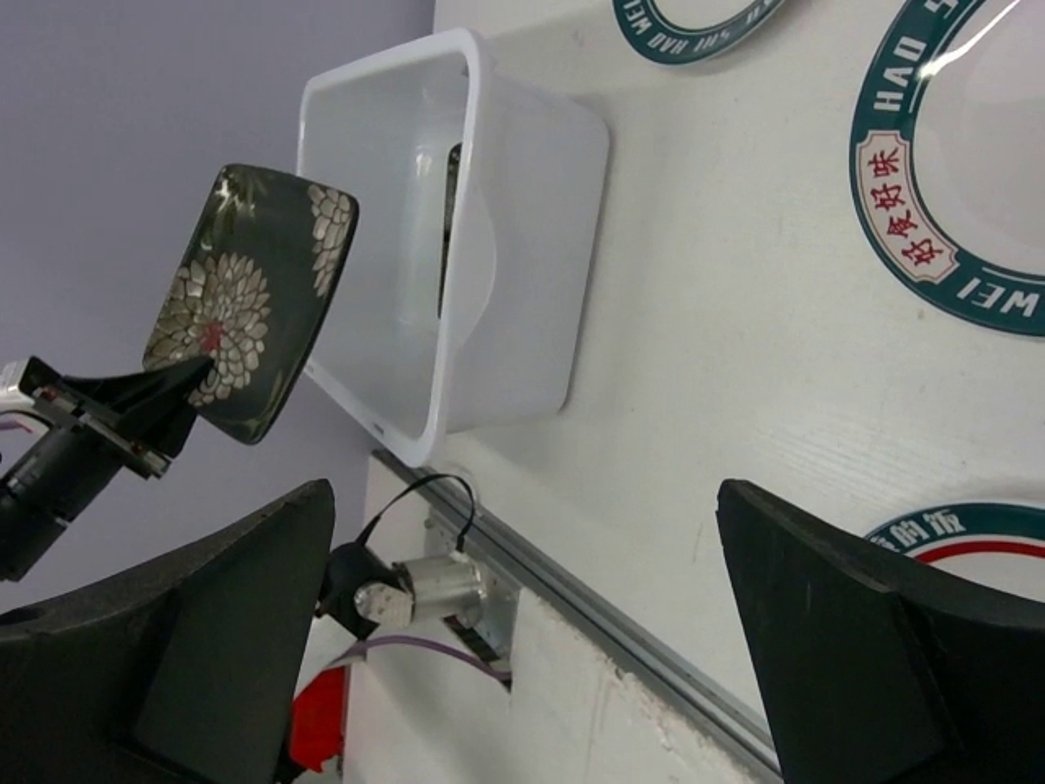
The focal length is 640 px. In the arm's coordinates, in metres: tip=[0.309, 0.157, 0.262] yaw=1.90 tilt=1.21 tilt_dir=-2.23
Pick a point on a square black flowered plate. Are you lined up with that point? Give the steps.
Square black flowered plate: at (255, 278)
Where the gripper would land if it went straight down: (991, 458)
Gap right in the picture ≈ -0.390 m
Gap up in the picture ≈ 0.134 m
Picture right, in the arm's axes = (cos(yaw), sin(yaw)) = (cos(1.90), sin(1.90)) = (-0.323, 0.946)
Picture up, in the arm's axes = (-sin(yaw), cos(yaw)) = (-0.946, -0.323)
Move = gap right * picture right + gap up * picture up = -0.390 * (-0.323, 0.946) + 0.134 * (-0.946, -0.323) = (-0.001, -0.412) m
New position = tip + move = (0.309, 0.157) + (-0.001, -0.412) = (0.308, -0.255) m
Length of the move = sqrt((-0.001)^2 + (-0.412)^2) = 0.412 m
Lined up (within 0.02 m)? 0.412 >= 0.02, so no
